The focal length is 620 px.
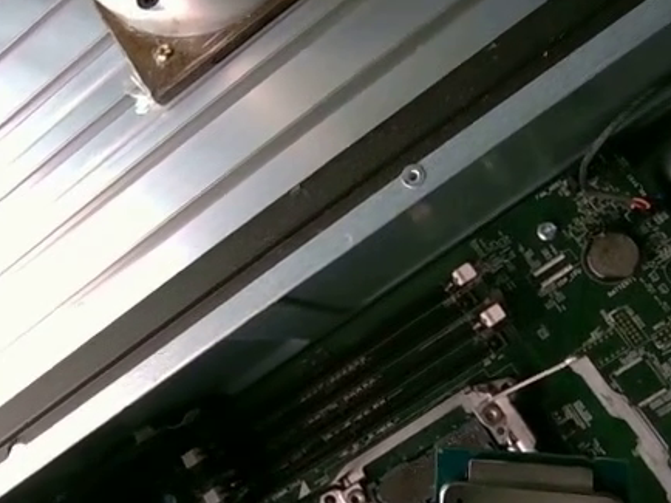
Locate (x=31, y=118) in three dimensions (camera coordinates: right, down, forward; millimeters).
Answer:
(-172, -75, 345)

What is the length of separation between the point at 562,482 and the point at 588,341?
0.139 m

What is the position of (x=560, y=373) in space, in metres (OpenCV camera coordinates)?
(0.094, 0.051, 0.255)

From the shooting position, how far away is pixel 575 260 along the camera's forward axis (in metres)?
0.259

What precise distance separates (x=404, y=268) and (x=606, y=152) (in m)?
0.097

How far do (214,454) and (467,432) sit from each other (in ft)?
0.371

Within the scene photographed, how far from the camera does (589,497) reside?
4.81 inches

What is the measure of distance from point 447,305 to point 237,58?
167 mm

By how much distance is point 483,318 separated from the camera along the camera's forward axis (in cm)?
25.1

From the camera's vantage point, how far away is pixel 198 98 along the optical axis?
0.322 metres

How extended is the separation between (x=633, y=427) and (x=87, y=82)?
320 millimetres

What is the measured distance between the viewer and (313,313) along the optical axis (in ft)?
0.767

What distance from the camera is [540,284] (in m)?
0.261

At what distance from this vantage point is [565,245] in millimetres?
260

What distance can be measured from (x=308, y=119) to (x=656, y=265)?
0.170 meters

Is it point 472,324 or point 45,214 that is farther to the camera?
point 45,214

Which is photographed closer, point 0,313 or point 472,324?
point 472,324

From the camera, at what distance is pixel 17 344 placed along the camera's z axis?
332mm

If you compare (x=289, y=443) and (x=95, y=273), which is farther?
(x=95, y=273)

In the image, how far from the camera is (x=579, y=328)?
0.839ft

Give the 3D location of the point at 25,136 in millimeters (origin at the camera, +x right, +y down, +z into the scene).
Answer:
(-176, -65, 345)
